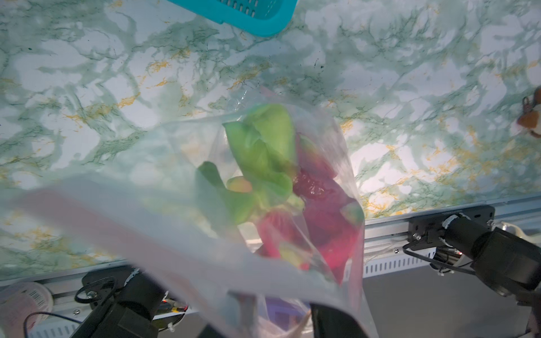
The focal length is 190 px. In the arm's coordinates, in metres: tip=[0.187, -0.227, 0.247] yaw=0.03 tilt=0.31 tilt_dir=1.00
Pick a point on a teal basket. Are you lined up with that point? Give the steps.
Teal basket: pixel (262, 21)
Spot straight below the gripper: (254, 160)
Error right in the image ~ 0.007 m
Error up in the image ~ 0.156 m
Image right, in the arm's axes = (cos(yaw), sin(yaw)) = (cos(0.03), sin(0.03)) = (1.000, 0.030)
Image up, in the arm's axes = (-sin(yaw), cos(yaw)) = (-0.030, 1.000)
Move = error right * image right + error up * image up = 0.007 * (1.000, 0.030) + 0.156 * (-0.030, 1.000) = (0.002, 0.156) m
Goal = tip + move = (0.187, -0.227) + (0.002, 0.156) = (0.189, -0.071) m
Distance to move = sqrt(0.002**2 + 0.156**2) = 0.156 m
Lined up (within 0.02 m)? 0.156 >= 0.02, so no
